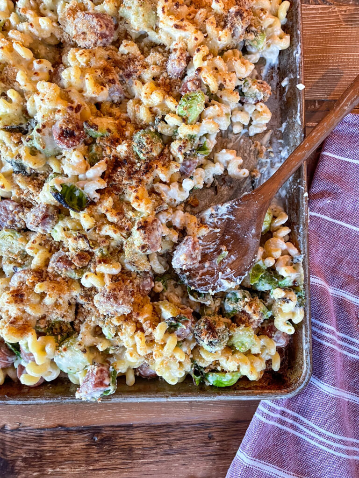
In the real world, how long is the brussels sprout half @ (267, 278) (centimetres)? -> 4
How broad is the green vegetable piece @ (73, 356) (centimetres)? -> 3
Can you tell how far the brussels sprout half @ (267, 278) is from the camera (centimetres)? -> 46
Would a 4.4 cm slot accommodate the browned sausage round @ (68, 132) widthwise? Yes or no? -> Yes.
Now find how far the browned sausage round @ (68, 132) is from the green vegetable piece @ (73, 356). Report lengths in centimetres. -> 18
